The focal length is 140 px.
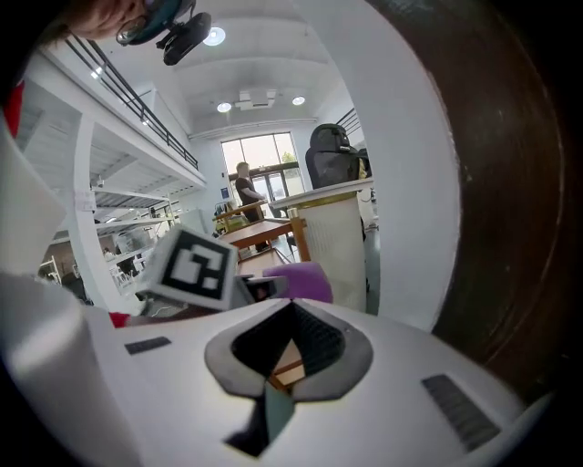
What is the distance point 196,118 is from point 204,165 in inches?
76.15

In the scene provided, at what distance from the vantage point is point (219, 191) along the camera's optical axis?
478.2 centimetres

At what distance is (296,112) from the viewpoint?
15.605ft

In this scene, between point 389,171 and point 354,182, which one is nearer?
point 389,171

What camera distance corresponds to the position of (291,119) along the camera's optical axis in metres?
4.77

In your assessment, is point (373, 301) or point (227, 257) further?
point (373, 301)

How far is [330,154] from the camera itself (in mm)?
682

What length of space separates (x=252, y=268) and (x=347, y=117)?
546.4 centimetres

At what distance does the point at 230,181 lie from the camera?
4942mm

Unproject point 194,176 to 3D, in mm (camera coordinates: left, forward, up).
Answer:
(3196, 3697, 1775)

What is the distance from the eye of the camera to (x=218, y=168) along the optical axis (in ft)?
15.36

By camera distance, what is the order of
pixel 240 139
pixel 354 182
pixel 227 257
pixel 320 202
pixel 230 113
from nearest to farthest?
pixel 227 257
pixel 354 182
pixel 320 202
pixel 230 113
pixel 240 139

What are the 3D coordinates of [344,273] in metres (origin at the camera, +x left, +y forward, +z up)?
(-0.184, 0.468, -0.150)

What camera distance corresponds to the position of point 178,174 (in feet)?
9.12

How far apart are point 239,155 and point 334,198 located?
19.358 feet

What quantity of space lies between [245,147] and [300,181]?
2.76 m

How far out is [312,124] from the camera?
5365 millimetres

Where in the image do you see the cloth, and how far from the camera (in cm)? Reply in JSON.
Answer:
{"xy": [305, 281], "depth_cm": 23.9}
